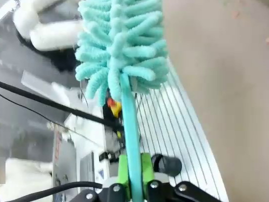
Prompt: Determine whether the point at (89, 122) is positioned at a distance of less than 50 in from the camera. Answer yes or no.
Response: Yes.

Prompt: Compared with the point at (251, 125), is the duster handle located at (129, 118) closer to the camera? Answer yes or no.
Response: Yes.

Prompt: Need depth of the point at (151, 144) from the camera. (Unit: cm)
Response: 79.6 cm.

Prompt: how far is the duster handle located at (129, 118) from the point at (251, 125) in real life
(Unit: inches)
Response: 15.0 in.

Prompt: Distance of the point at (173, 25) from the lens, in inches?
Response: 28.2 in.

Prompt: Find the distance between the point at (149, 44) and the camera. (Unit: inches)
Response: 5.1 in.

